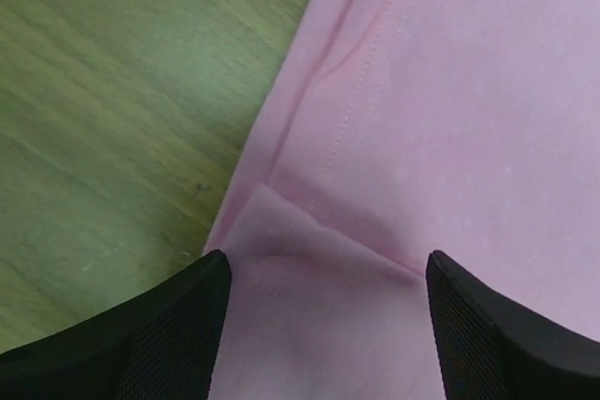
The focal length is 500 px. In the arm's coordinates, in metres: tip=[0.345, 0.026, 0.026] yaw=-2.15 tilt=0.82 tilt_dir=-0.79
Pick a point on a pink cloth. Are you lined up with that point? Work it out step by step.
Pink cloth: pixel (511, 92)
Going straight down, the gripper lands at: (318, 256)
Offset right in the image ≈ 0.067 m
Offset up in the image ≈ 0.053 m
Image right, in the arm's axes = (cos(yaw), sin(yaw)) = (cos(-2.15), sin(-2.15)) = (-0.547, -0.837)
Image up, in the arm's axes = (-sin(yaw), cos(yaw)) = (0.837, -0.547)
Move = offset right × image right + offset up × image up = 0.067 × (-0.547, -0.837) + 0.053 × (0.837, -0.547) = (0.008, -0.085) m
Goal = tip + move = (0.345, 0.026) + (0.008, -0.085) = (0.353, -0.059) m
Length of the move = √(0.008² + (-0.085)²) = 0.085 m
Lined up (within 0.02 m)? 0.085 ≥ 0.02, so no
